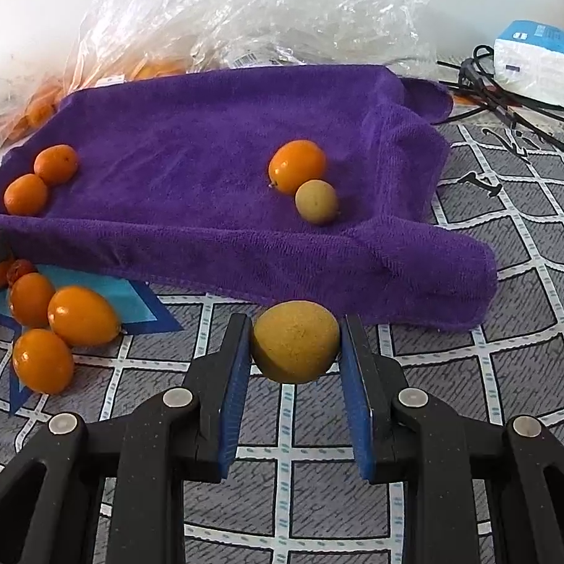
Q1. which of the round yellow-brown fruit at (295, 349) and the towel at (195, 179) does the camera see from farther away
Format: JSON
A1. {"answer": "towel"}

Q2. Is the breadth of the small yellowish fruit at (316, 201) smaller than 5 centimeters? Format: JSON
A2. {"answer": true}

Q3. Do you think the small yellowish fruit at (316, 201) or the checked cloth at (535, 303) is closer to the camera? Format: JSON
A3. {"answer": "checked cloth"}

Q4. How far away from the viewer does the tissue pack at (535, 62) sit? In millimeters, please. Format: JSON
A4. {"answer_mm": 288}

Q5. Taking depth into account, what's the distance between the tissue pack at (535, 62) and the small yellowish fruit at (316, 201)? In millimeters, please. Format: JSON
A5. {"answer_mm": 277}

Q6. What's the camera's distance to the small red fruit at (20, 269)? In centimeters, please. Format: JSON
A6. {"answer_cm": 19.7}

